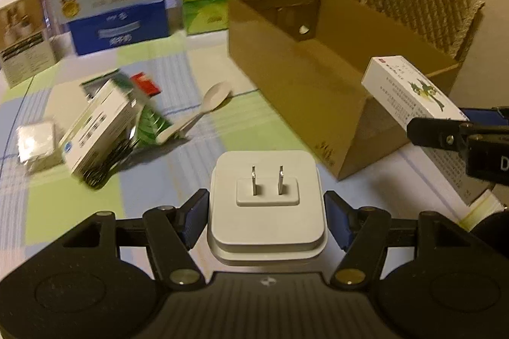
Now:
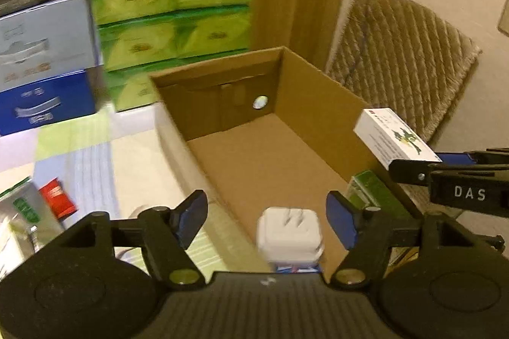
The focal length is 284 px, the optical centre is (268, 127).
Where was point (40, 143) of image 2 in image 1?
[121, 56]
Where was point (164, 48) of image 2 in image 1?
out of view
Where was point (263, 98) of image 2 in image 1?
[306, 27]
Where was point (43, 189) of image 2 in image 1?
[133, 77]
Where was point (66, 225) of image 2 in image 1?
[151, 101]
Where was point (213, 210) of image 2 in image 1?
[284, 56]
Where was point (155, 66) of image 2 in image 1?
out of view
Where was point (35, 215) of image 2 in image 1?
[130, 85]
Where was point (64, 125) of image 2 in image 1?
[141, 45]
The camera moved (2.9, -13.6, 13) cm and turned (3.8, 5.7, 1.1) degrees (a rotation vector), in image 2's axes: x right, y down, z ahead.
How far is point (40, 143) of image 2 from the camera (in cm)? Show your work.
Same point in image 1: (121, 56)
Lens distortion: too large to triangulate
Estimated depth ≈ 37.1 cm
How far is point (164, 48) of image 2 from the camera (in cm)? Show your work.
Same point in image 1: out of view, so can't triangulate
Estimated depth ≈ 43.5 cm
